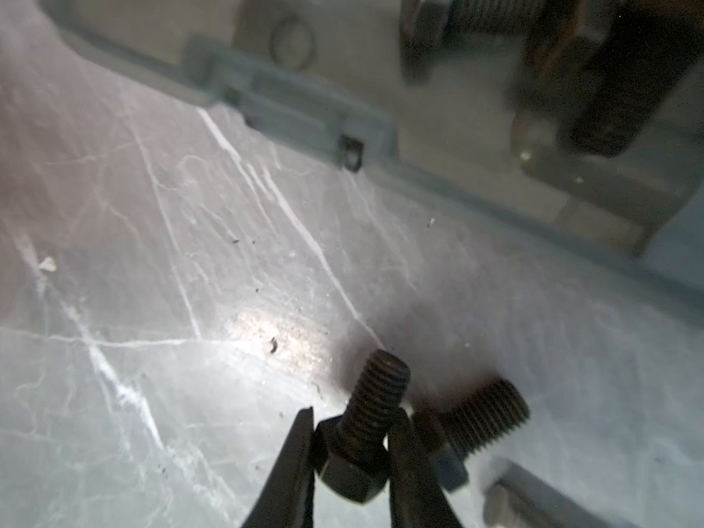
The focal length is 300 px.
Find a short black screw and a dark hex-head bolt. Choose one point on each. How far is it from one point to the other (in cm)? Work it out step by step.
Short black screw: at (378, 397), depth ~ 8.2 cm
Dark hex-head bolt: at (351, 457), depth ~ 7.4 cm
Gap across the image ~ 1.2 cm
Depth gap = 8.2 - 7.4 = 0.8 cm
Total distance = sqrt(gap across the image**2 + depth gap**2) = sqrt(1.2**2 + 0.8**2) = 1.4 cm
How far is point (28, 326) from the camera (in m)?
0.13
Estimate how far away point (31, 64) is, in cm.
11.3
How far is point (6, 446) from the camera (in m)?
0.14
